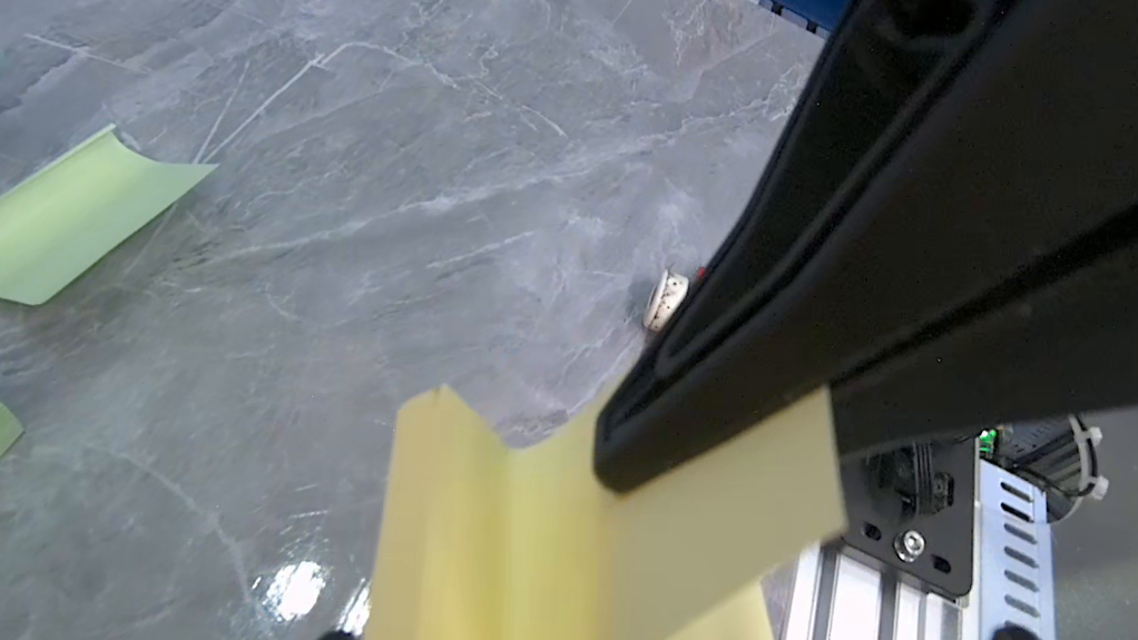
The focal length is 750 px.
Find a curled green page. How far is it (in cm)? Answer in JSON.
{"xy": [76, 209], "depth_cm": 29.6}
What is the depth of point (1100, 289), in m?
0.066
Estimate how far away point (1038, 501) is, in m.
0.383
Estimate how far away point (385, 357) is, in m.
0.308
